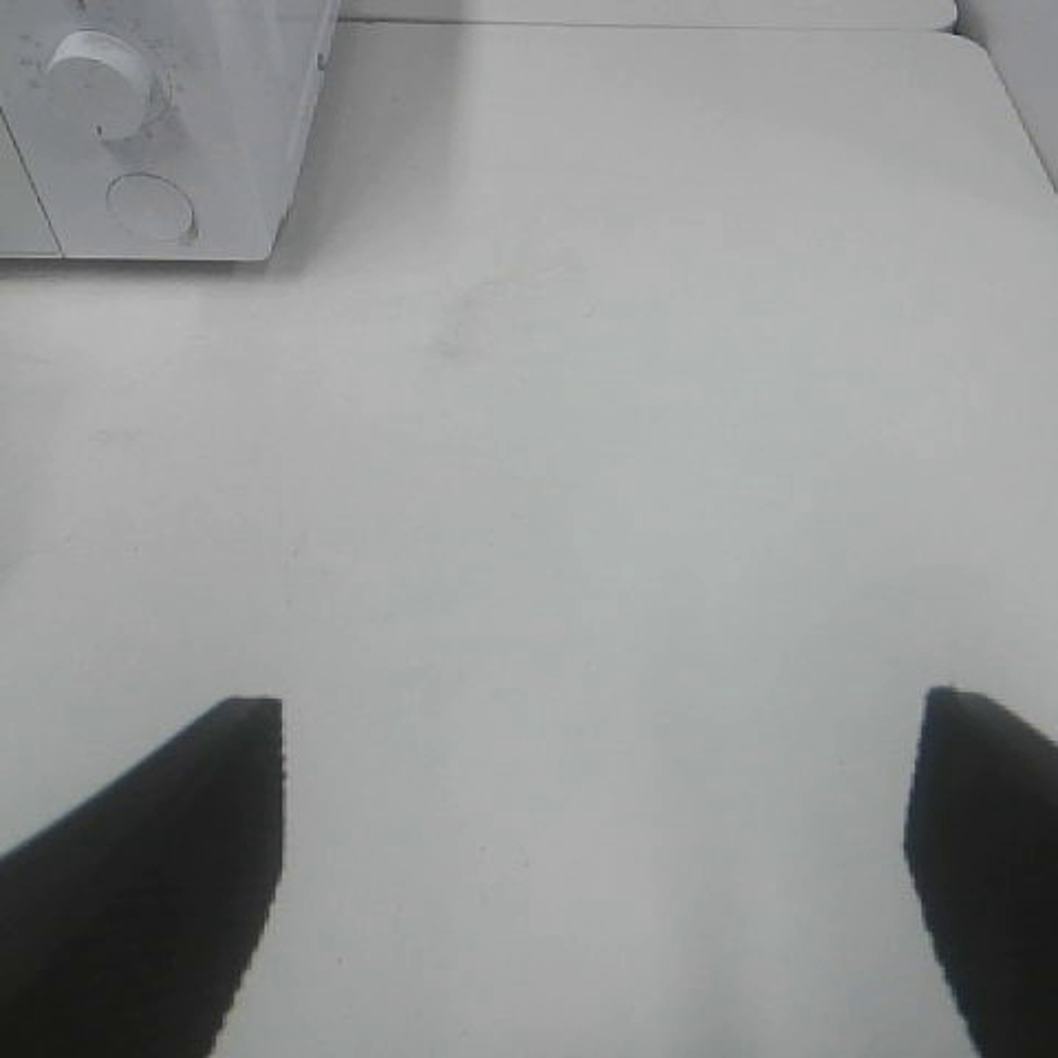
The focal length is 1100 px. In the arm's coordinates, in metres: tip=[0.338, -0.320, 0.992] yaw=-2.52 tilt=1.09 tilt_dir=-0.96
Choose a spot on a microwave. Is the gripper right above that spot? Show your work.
Microwave: at (228, 133)
Going straight down, the gripper lands: below the picture
Gap right in the picture ≈ -0.141 m
Gap up in the picture ≈ 0.348 m
Picture right, in the arm's axes = (cos(yaw), sin(yaw)) = (cos(-2.52), sin(-2.52)) = (-0.813, -0.582)
Picture up, in the arm's axes = (-sin(yaw), cos(yaw)) = (0.582, -0.813)
Move = gap right × picture right + gap up × picture up = -0.141 × (-0.813, -0.582) + 0.348 × (0.582, -0.813) = (0.317, -0.201) m
Goal = tip + move = (0.338, -0.320) + (0.317, -0.201) = (0.655, -0.521) m
Distance to move = √(0.317² + (-0.201)²) = 0.375 m
Lined up (within 0.02 m)? 0.375 ≥ 0.02, so no
